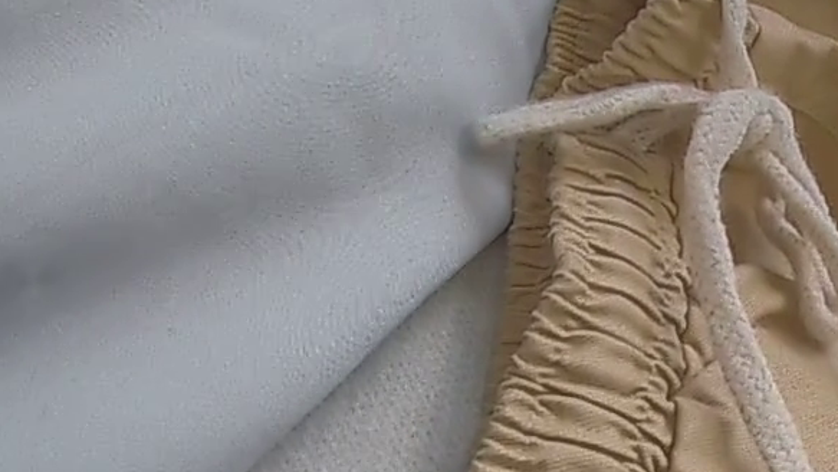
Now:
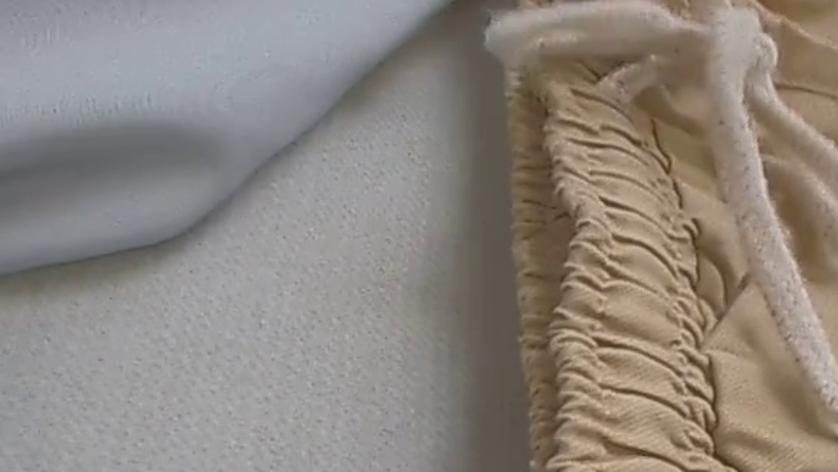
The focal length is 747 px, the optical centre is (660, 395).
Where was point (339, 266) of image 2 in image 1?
out of view
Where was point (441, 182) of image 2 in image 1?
out of view
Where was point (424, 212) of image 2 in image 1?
out of view
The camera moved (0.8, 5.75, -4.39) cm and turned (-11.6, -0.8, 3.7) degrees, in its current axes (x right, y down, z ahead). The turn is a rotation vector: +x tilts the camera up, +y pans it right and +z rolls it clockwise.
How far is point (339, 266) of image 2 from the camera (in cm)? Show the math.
In image 1: out of view, so can't triangulate
Depth by eye ≈ 13.0 cm
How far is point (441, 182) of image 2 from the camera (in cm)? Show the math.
In image 1: out of view, so can't triangulate
Depth by eye ≈ 14.8 cm
